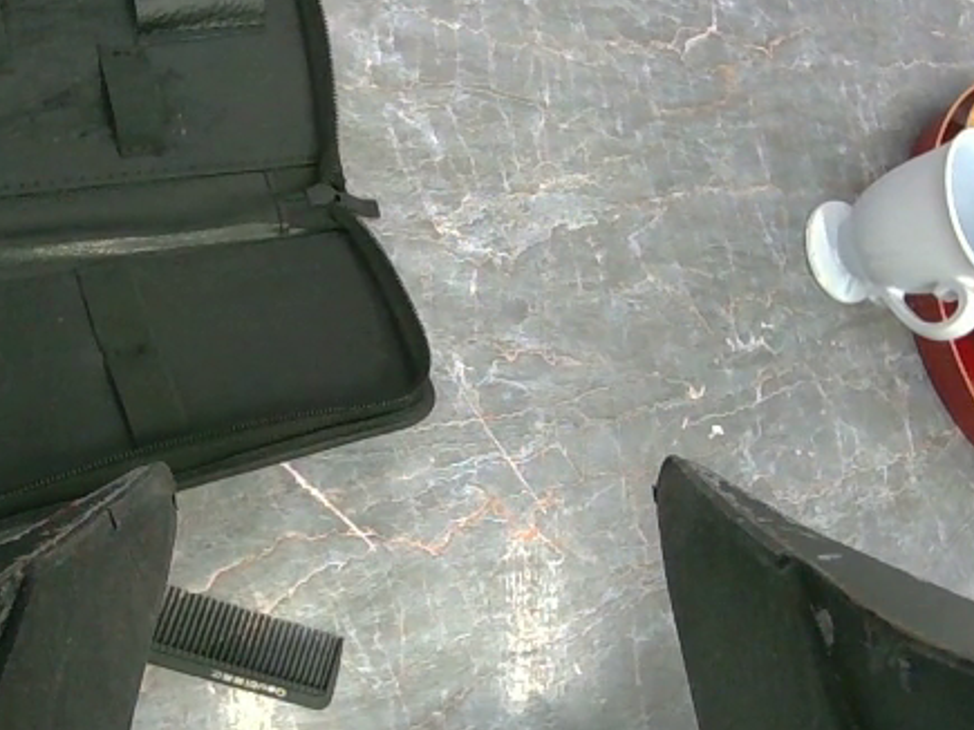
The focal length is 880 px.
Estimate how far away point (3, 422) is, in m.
0.282
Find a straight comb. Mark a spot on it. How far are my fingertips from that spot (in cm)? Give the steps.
Where the fingertips would meet: pixel (415, 485), depth ≈ 14.9 cm
Straight comb: pixel (251, 646), depth ≈ 33.6 cm
Forward = object depth − fingertip depth = 33.6 − 14.9 = 18.7 cm
Right of the fingertips ≈ -6.5 cm
Down from the fingertips ≈ 8.5 cm
Straight-line distance = √(forward² + right² + down²) = √(18.7² + (-6.5)² + 8.5²) = 21.5 cm
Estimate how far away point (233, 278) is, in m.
0.340
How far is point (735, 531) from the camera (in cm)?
11.3
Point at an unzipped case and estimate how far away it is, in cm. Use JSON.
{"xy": [32, 238], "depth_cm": 31.2}
